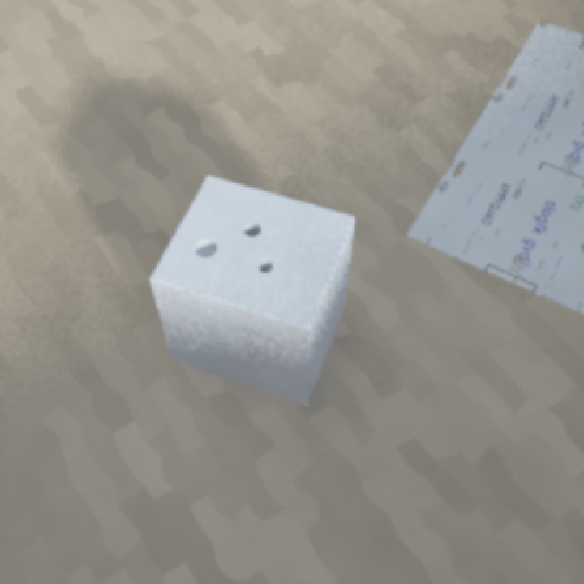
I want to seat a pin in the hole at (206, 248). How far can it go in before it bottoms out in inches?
0.2
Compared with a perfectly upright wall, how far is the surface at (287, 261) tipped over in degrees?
90
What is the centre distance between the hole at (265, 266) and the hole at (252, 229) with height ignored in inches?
0.8
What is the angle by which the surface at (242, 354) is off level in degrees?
90
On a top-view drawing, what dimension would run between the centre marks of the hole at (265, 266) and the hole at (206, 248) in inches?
1.1
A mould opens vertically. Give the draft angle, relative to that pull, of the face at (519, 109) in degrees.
90
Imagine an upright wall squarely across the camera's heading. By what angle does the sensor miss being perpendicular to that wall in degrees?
32
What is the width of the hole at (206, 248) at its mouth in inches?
0.4
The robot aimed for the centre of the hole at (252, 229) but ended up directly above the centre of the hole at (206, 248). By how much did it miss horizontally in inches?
0.9
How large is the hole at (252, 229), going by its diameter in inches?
0.3
